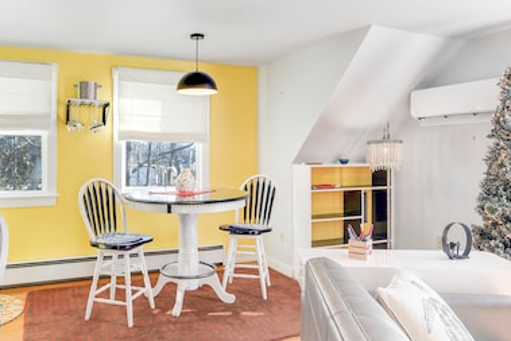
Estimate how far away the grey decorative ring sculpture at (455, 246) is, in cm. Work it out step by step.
Edges: (455, 221), (455, 259)
True span ≈ 19.5 cm
Span in pixels = 259 − 221 = 38 px
Focal length ≈ 440 px
Depth = focal length × true span ÷ span in pixels = 440 × 19.5 ÷ 38 = 225.8 cm
